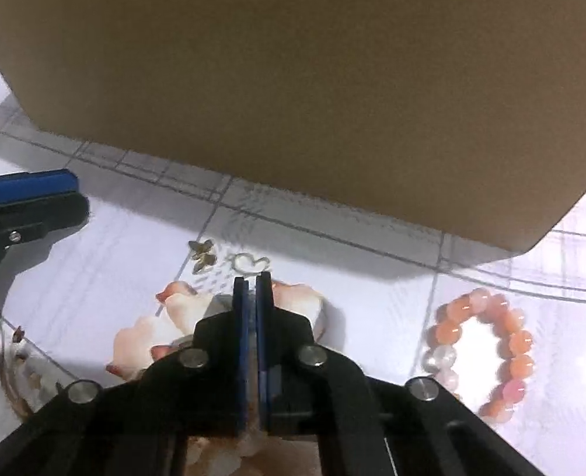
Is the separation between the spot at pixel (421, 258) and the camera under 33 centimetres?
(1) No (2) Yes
2
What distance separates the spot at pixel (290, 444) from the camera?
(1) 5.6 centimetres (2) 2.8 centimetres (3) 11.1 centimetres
3
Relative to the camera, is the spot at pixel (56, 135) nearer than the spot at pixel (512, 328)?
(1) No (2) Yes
1
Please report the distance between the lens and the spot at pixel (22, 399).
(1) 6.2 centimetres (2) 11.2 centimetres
2
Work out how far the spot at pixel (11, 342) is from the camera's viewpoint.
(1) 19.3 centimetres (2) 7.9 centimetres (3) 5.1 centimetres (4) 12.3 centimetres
4
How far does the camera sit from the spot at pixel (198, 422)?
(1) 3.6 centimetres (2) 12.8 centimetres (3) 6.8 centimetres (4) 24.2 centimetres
3
